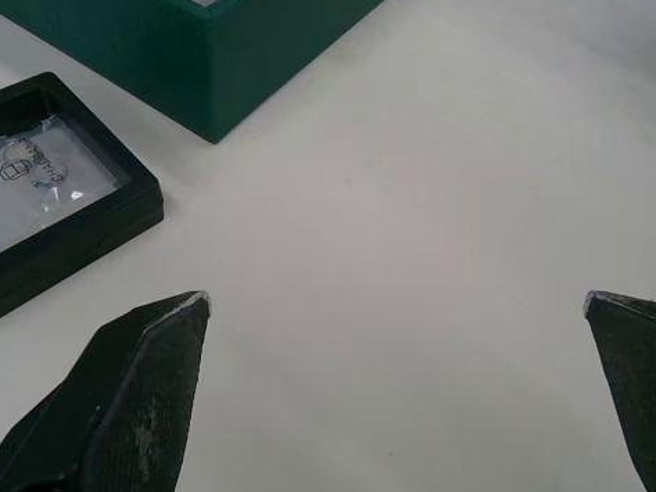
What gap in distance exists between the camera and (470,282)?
19.4 cm

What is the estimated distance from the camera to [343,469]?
0.494 feet

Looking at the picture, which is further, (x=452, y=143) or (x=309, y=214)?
(x=452, y=143)

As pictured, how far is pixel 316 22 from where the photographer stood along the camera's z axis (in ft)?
0.758

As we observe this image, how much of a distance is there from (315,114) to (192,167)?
0.059 metres

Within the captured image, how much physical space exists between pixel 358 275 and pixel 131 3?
0.387 ft

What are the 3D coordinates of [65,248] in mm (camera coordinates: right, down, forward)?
(-78, 1, 165)

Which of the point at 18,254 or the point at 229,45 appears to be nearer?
the point at 18,254

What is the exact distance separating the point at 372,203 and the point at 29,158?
12.2cm

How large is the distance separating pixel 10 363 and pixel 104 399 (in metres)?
0.115

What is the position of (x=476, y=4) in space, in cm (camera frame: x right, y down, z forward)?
(8.3, -13.4, 29.9)

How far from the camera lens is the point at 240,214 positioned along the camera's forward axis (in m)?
0.198

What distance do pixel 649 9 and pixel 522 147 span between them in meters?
0.175

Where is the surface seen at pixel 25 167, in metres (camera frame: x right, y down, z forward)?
(-0.103, -0.027, 0.188)

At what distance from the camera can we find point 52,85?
0.194 meters

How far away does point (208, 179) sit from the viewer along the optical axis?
204 millimetres

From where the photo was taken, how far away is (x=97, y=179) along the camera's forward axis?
0.189m

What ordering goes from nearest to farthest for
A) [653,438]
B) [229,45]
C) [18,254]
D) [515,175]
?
[653,438] → [18,254] → [229,45] → [515,175]

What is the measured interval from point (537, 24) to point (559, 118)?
0.076m

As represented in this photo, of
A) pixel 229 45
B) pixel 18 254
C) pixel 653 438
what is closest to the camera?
pixel 653 438

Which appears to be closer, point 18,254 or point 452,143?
point 18,254

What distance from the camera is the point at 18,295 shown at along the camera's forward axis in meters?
0.164

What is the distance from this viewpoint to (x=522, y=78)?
26.8 centimetres
